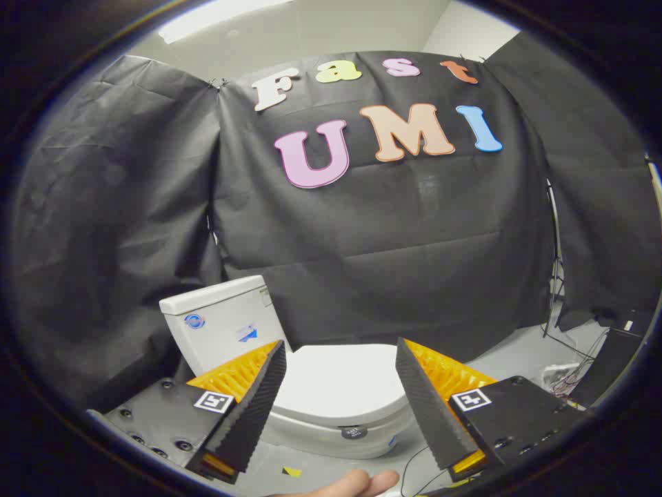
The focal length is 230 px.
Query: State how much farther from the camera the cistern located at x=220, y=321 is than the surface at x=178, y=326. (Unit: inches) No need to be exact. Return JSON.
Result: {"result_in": 4}
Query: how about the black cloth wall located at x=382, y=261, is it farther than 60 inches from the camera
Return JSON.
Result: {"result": false}
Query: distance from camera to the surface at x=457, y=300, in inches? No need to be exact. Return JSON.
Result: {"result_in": 30}
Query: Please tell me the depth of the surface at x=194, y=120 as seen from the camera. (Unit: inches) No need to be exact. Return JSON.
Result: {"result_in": 32}
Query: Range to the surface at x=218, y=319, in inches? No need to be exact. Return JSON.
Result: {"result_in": 20}
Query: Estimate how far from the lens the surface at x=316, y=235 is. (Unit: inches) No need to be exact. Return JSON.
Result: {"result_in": 34}
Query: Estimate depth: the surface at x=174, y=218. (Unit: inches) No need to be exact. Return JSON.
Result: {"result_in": 29}
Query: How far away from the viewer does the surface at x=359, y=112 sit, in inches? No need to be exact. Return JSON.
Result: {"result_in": 30}
